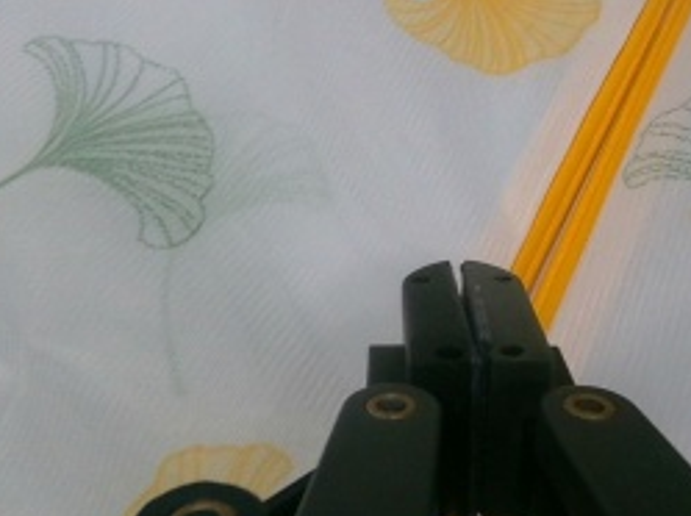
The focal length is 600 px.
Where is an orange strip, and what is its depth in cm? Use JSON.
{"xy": [603, 123], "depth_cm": 13.5}
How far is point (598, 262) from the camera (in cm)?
12.4
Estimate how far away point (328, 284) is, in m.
0.117
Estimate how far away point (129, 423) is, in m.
0.105
